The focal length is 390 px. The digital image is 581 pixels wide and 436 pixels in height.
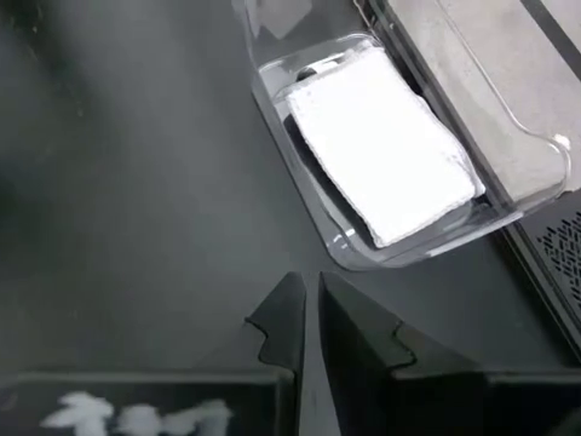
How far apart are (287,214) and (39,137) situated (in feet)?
0.832

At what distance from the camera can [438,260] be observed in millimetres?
361

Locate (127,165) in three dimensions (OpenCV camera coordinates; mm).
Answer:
(-156, -50, 365)

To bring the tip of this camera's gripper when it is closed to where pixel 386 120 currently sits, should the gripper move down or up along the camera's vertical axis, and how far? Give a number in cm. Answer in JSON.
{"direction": "up", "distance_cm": 10.4}

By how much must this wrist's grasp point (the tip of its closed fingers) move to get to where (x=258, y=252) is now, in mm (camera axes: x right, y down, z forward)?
(-35, 12, 242)

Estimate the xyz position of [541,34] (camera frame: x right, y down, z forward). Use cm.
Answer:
(98.1, -71.7, 156.1)

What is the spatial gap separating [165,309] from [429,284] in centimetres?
23.5

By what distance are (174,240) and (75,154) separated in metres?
0.131

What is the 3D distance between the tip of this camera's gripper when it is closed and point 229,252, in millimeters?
248

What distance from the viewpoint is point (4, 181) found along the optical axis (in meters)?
0.353

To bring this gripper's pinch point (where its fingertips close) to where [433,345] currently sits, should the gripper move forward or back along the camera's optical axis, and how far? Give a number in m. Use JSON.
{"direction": "back", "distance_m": 0.044}

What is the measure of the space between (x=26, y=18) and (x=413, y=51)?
0.409 m

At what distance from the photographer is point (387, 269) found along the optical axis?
35.6cm

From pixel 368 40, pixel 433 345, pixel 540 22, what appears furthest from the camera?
pixel 540 22

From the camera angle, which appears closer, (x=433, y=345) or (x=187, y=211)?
(x=433, y=345)

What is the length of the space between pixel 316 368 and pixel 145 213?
20.5cm

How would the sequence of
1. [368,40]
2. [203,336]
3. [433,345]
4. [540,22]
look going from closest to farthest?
[433,345] → [203,336] → [368,40] → [540,22]

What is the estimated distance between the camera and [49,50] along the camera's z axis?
39.4 centimetres

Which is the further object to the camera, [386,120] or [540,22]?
[540,22]

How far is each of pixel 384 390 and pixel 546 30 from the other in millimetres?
1958

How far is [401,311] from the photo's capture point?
1.139ft

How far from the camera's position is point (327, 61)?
37.0cm

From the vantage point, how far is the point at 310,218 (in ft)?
1.193

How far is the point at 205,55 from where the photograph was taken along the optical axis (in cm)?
40.4

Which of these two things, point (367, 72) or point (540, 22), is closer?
point (367, 72)

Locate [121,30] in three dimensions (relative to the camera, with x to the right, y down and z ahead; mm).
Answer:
(-180, -199, 406)

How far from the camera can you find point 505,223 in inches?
13.75
